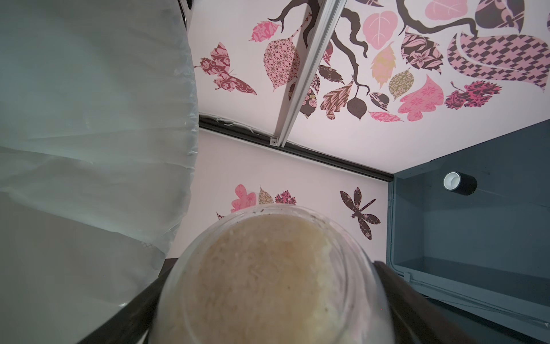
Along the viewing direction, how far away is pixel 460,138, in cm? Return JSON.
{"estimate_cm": 53.7}
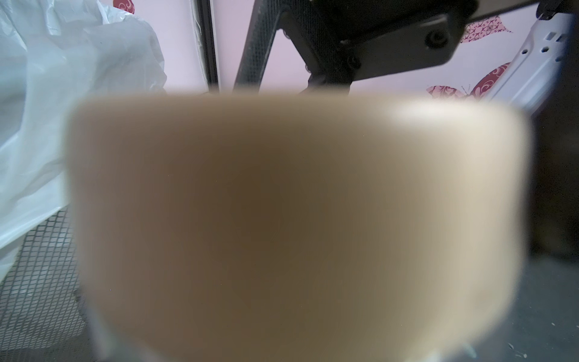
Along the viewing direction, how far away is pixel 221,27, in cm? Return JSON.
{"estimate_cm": 72.3}
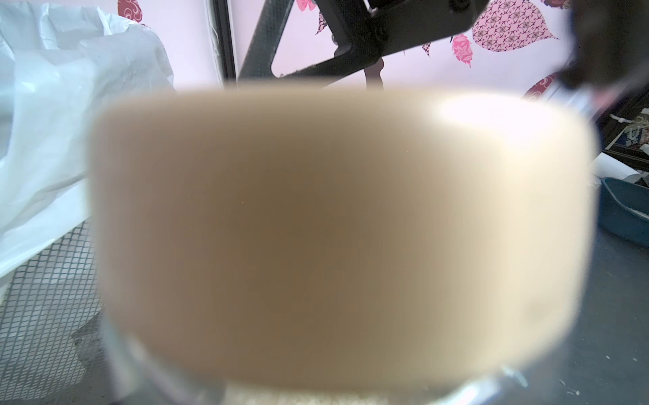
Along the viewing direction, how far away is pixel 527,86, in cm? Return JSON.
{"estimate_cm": 56.5}
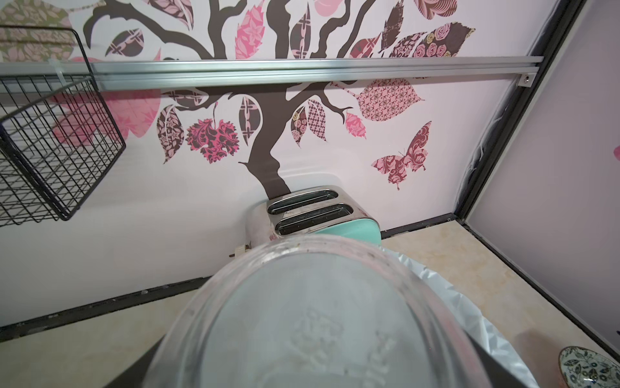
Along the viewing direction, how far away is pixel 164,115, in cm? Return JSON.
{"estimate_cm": 33.7}
